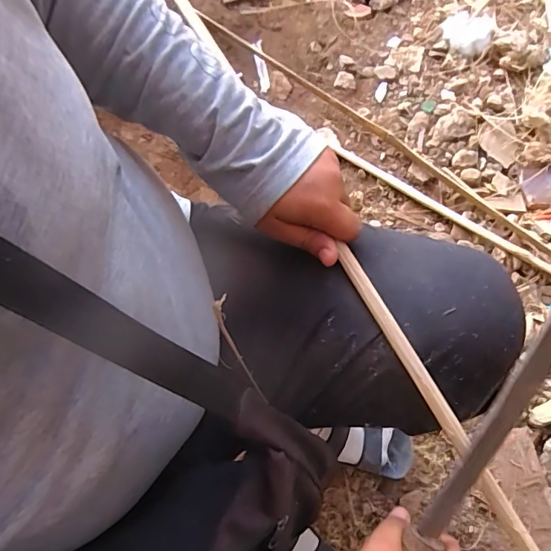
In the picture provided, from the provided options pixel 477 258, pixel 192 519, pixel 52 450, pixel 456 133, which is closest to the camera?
pixel 52 450

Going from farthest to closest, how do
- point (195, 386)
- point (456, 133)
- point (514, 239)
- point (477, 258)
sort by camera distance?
point (456, 133)
point (514, 239)
point (477, 258)
point (195, 386)

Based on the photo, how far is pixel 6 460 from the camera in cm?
25.7

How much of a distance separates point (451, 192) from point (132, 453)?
2.277 ft

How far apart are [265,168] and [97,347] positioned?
210 mm

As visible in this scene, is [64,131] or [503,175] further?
[503,175]

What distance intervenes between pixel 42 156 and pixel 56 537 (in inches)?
9.52

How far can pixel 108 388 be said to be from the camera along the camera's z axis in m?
0.28

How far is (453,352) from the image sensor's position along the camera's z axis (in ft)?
1.19

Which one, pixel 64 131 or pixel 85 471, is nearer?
pixel 64 131

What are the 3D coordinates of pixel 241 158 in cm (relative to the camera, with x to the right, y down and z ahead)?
(-2.4, -8.8, 37.2)

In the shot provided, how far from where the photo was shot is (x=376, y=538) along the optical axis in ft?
1.05

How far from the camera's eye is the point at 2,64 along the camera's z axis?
0.722ft

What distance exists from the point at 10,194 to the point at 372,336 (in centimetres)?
26.8

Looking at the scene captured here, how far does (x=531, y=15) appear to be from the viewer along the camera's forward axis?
0.92 m

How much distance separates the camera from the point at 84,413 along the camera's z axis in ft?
0.90

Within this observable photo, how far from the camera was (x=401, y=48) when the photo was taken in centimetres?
92.5

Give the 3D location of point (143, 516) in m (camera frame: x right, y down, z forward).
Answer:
(-0.099, 0.185, 0.349)

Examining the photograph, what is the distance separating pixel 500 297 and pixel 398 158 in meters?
0.53

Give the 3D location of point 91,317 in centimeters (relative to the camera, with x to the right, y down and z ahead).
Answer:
(-7.8, 1.9, 20.9)

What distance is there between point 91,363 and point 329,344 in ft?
0.63

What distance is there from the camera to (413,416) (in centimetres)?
38.7
